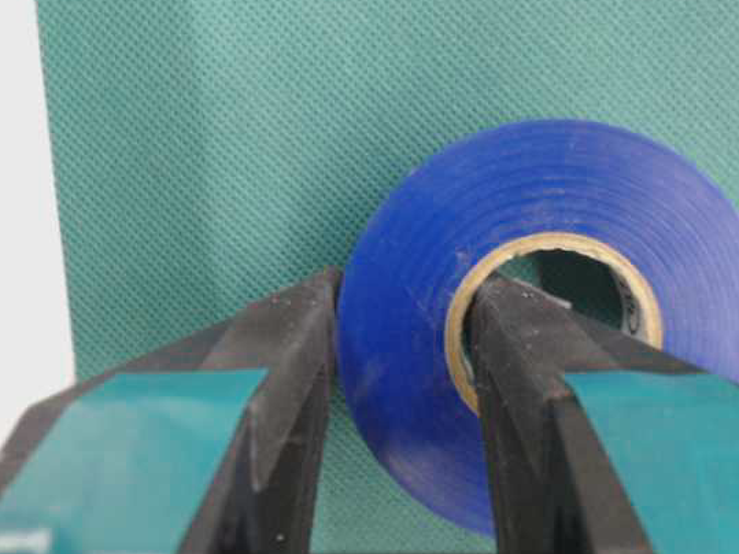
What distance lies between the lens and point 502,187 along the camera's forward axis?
0.451ft

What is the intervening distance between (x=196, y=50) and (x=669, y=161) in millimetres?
85

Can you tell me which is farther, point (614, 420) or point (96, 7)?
point (96, 7)

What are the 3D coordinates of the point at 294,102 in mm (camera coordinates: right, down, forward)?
(-14, -32, 160)

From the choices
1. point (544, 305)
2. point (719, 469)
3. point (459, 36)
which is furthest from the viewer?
point (459, 36)

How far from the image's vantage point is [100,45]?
160mm

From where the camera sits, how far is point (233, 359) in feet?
0.342

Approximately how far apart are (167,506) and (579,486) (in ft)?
0.114

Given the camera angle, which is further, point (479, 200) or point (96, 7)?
point (96, 7)

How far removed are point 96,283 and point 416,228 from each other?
66 millimetres

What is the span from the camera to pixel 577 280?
16.1cm

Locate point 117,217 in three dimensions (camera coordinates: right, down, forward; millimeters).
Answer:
(-48, -11, 165)

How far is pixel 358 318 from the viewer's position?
142 millimetres

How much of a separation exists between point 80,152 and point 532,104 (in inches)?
3.32

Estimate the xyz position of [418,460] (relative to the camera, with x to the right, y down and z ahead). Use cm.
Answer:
(0.8, 3.0, 14.5)

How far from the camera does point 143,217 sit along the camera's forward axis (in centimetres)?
16.5

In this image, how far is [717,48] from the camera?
155 millimetres

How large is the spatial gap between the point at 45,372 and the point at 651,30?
12.9 centimetres

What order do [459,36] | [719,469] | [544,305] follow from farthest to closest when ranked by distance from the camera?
[459,36] > [544,305] > [719,469]

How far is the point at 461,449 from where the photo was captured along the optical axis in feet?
0.472

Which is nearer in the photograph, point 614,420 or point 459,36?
point 614,420

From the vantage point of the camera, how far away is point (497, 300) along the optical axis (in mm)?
127

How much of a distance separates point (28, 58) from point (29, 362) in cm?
5.7
